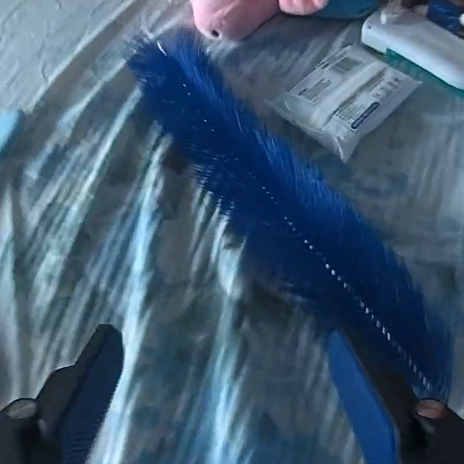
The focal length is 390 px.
Operator: Before I do anything, I need to know how wide the long dark-blue bristle brush is. Tell me briefly.
Robot: Best guess: 6.1 cm.
Operator: Report the depth value at the long dark-blue bristle brush. Tell me briefly.
Robot: 21.3 cm from the camera.
